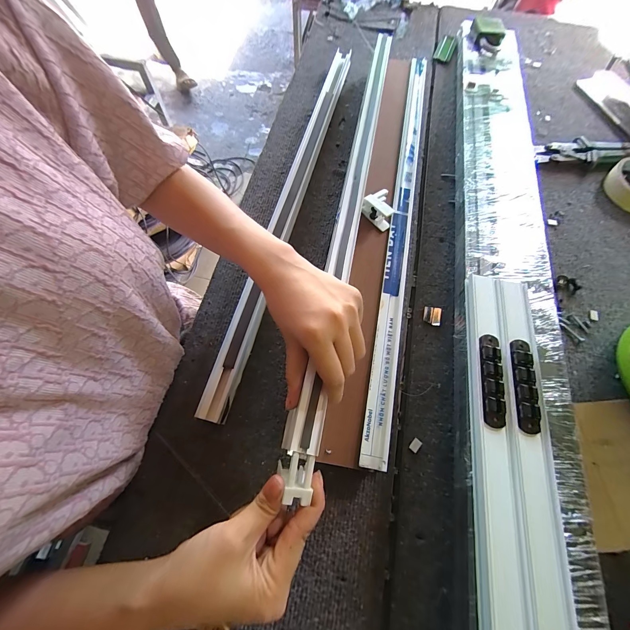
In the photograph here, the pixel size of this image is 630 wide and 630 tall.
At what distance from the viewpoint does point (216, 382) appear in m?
0.31

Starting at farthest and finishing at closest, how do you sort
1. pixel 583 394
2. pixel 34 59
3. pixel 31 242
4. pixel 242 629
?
pixel 583 394 > pixel 242 629 > pixel 34 59 > pixel 31 242

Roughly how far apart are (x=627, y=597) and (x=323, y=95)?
730mm

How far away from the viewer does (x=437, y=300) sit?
14.36 inches

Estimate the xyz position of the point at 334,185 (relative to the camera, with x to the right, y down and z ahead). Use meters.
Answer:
(0.030, -0.196, 0.446)

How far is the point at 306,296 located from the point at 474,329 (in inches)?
6.52

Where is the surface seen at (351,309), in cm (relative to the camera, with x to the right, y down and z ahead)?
(2.9, -0.5, 23.5)

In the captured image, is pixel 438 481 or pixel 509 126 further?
pixel 509 126

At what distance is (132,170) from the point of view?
0.29m

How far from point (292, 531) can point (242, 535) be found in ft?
0.12

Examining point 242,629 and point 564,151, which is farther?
point 564,151

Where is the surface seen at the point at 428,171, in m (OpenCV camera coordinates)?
(0.176, -0.221, 0.455)

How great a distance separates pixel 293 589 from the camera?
25.4 centimetres

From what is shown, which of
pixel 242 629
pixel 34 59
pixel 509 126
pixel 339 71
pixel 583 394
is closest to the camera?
pixel 34 59

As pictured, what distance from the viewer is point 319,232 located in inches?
16.02

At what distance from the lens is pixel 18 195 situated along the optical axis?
0.509 feet

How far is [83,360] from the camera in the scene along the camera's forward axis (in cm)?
19.8

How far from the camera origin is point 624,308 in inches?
14.57

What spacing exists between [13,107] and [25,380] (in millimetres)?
152

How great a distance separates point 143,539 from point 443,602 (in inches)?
10.70

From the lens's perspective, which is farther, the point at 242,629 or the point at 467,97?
the point at 467,97

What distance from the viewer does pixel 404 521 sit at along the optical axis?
27.5cm

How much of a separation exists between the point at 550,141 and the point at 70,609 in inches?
30.85
